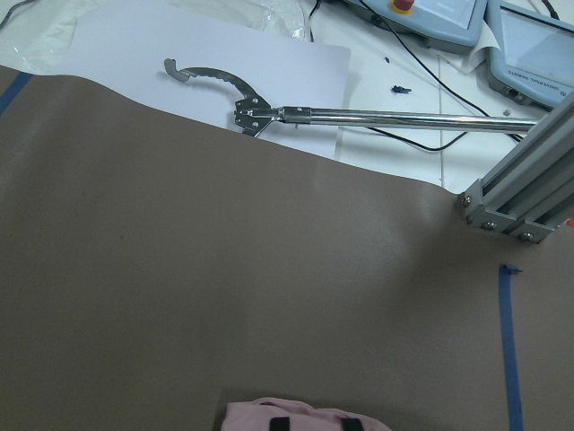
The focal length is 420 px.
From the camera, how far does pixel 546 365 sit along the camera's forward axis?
0.965ft

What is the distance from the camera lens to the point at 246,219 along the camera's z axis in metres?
0.301

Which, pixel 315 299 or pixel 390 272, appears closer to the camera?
pixel 315 299

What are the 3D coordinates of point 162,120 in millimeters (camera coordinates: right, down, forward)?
(-98, -77, 330)

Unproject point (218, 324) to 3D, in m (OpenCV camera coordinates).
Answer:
(-0.043, 0.066, 0.260)

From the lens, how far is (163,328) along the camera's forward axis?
252 mm

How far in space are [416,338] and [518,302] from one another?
96mm

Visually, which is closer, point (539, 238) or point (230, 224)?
point (230, 224)

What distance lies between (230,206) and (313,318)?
99mm

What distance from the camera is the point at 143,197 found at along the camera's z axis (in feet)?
0.961

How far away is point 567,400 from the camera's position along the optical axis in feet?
0.931

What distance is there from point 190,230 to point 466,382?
0.211m

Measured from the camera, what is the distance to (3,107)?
30.5cm

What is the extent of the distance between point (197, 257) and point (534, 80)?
592mm

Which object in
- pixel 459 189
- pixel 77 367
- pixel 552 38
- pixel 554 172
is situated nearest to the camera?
pixel 77 367

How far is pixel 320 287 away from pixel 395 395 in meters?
0.081

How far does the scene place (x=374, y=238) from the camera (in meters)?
0.317

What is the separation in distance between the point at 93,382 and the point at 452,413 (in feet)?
0.708

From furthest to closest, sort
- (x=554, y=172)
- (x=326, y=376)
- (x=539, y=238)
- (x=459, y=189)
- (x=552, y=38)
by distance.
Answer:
(x=552, y=38) > (x=459, y=189) > (x=539, y=238) > (x=554, y=172) > (x=326, y=376)

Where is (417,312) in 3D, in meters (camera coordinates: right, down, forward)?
(0.091, 0.066, 0.294)

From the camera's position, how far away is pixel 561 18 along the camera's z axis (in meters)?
0.775

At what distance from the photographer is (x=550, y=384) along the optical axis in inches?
11.30
